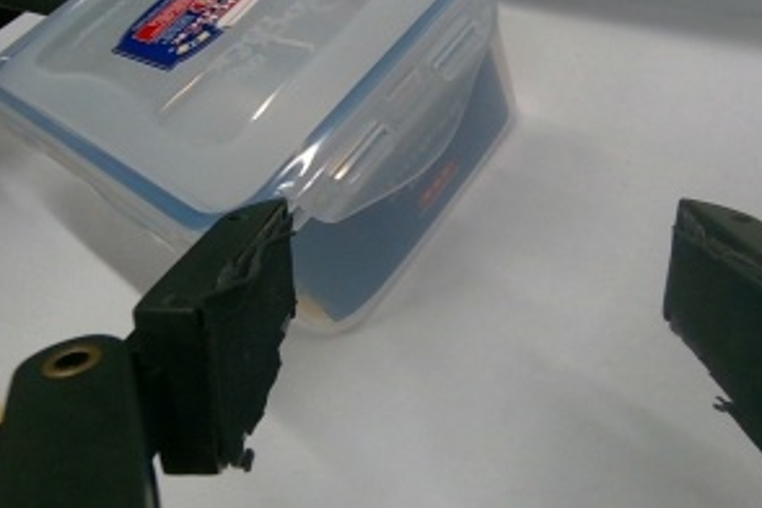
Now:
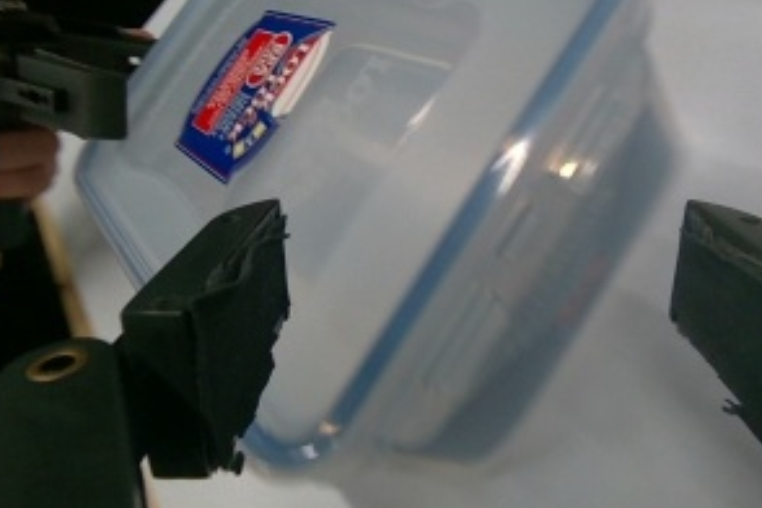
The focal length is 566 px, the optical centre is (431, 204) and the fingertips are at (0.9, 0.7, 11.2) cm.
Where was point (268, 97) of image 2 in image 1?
[212, 16]
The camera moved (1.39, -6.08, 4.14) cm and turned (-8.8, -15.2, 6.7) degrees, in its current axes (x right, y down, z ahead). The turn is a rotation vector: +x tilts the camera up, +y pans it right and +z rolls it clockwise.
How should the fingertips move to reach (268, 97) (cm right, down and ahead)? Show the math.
Match in image 1: (212, 16)
Lens distortion: small
Corrected for the turn = (212, 16) rotated by (8.8, 15.2, -6.7) degrees = (339, -51)
Disparity in y = -51 - 97 = -148 px
Pixels from centre = -51 - 204 = -255 px
Depth = (focal length * move down - pixels from centre * move ahead) / disparity = (566 * (-6.08) - (-255) * 4.14) / (-148) = (-3441.28 - (-1055.7)) / (-148) = -2385.58 / (-148) = 16.1 cm
Right of the camera = (x - centre x) * depth / focal length = (268 - 431) * 16.1 / 566 = -4.6 cm
Down from the camera = (y - centre y) * depth / focal length = (97 - 204) * 16.1 / 566 = -3.0 cm
Offset = (right, down, depth) - fingertips = (-4.6, -3.0, 16.1) - (0.9, 0.7, 11.2) = (-5.5, -3.7, 4.9) cm
Between the fingers? no
